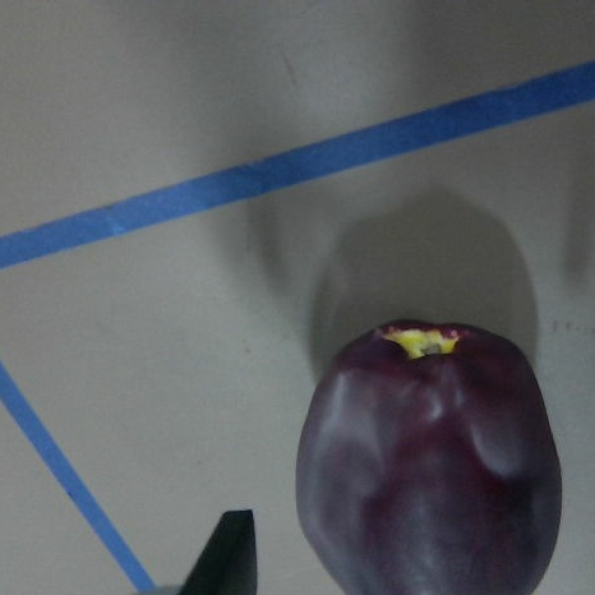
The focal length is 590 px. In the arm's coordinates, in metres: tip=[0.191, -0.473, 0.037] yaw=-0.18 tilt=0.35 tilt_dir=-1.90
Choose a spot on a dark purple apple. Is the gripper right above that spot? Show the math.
Dark purple apple: pixel (428, 466)
Where the gripper would land: (431, 521)
Offset right in the image: about -0.001 m
Offset up in the image: about 0.022 m
Image right, in the arm's axes = (cos(yaw), sin(yaw)) = (cos(-0.18), sin(-0.18)) = (0.984, -0.179)
Image up, in the arm's axes = (-sin(yaw), cos(yaw)) = (0.179, 0.984)
Move = offset right * image right + offset up * image up = -0.001 * (0.984, -0.179) + 0.022 * (0.179, 0.984) = (0.003, 0.022) m
New position = tip + move = (0.191, -0.473) + (0.003, 0.022) = (0.194, -0.451) m
Length of the move = sqrt(0.003^2 + 0.022^2) = 0.022 m
Lined up (within 0.02 m)? 0.022 >= 0.02, so no
